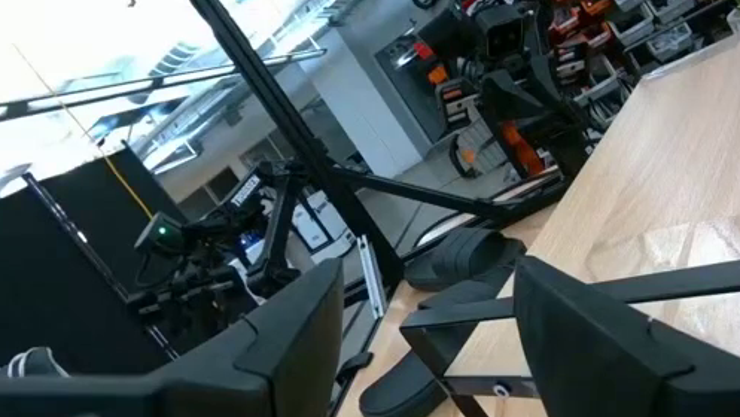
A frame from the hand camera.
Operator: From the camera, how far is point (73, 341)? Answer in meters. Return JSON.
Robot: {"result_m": 1.99}
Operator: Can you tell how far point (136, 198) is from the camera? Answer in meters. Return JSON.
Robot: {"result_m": 2.38}
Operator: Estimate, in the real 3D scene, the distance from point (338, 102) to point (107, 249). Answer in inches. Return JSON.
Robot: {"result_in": 146}
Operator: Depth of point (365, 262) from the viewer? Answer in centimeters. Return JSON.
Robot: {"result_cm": 84}
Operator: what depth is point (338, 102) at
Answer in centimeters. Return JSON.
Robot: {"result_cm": 553}
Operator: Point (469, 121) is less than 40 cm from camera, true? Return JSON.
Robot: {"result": false}
